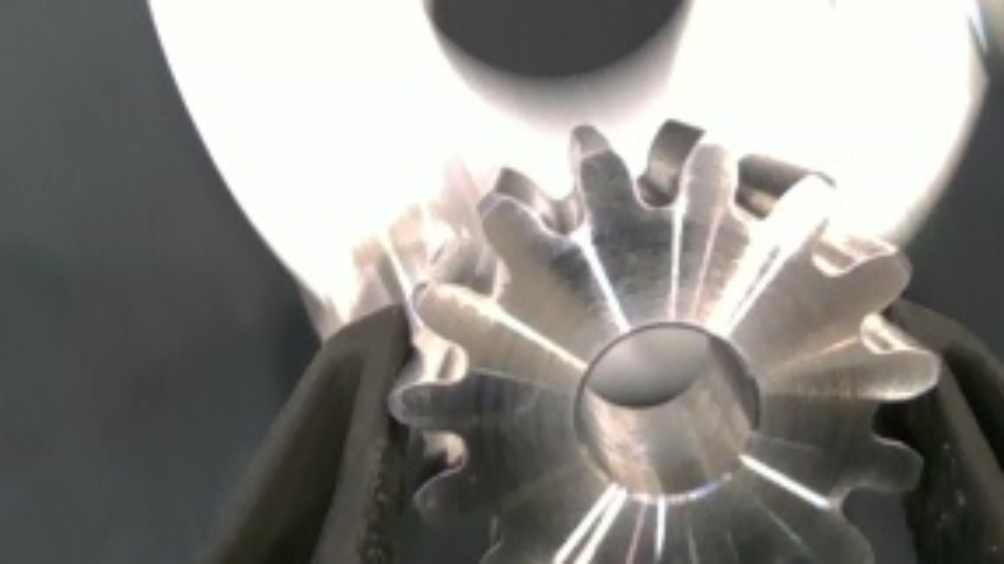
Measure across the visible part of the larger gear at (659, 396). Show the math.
Real size ≈ 4.8 cm
Edges: (414, 307), (903, 486)
Apparent size = √((903 − 414)² + (486 − 307)²) = 521 px
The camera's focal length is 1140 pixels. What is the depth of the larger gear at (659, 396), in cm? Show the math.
Depth = focal length × real size / apparent size = 1140 × 4.8 / 521 = 10.5 cm
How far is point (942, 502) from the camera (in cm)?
10.0
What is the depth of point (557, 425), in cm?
10.4
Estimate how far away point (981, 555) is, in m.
0.091
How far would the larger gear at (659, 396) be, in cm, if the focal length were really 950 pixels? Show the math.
Depth = focal length × real size / apparent size = 950 × 4.8 / 521 = 8.8 cm
